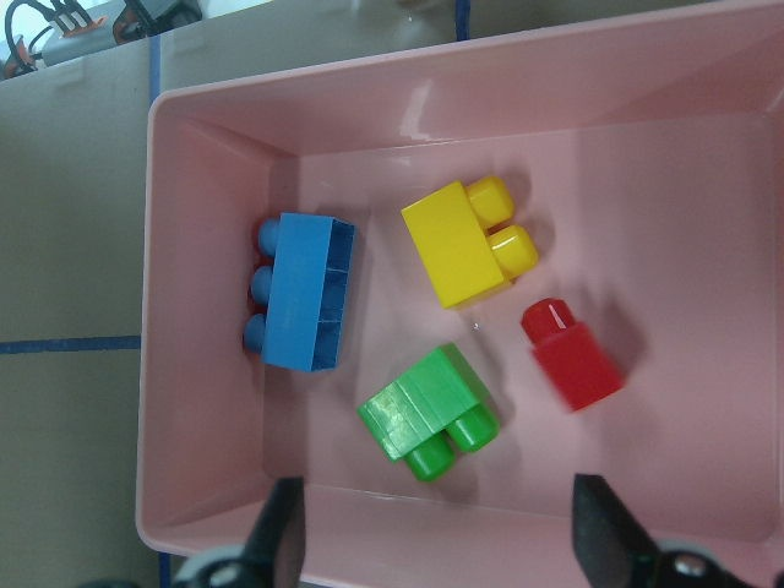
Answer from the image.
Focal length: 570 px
- Identify the one nearer the gripper fingertips: the green block seen at (431, 404) or the pink box seen at (630, 131).
= green block
- Question for the scene: gripper goes 10 inches ahead in its facing direction — is the yellow block seen at (469, 262) still beyond it?
= nope
- distance from fingertips to the blue block seen at (303, 288), in inches? Number only.
= 8.2
- aim check on the red block seen at (567, 352), tolerance 1 inch
= nope
- Quick one: is the yellow block seen at (469, 262) leftward of the tool tip?
= nope
- how far forward along the gripper's axis is the red block seen at (567, 352) relative to the finger tips
Measure in inches. Number only.
= 5.1
